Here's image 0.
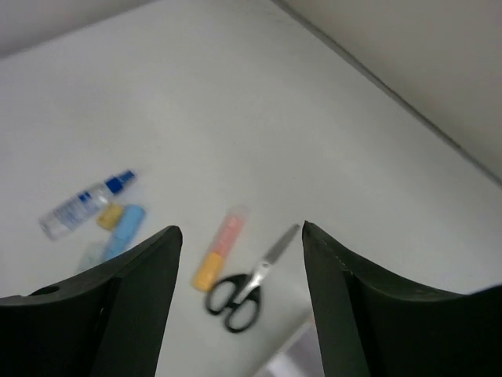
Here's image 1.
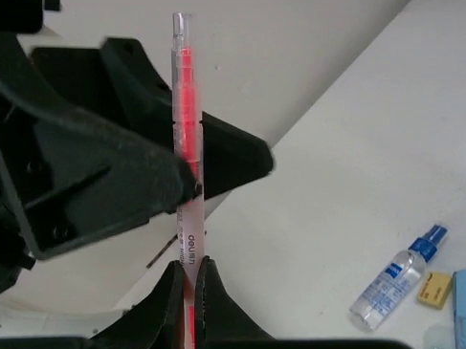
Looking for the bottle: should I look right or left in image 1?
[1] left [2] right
[2]
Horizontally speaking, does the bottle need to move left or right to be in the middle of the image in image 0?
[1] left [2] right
[2]
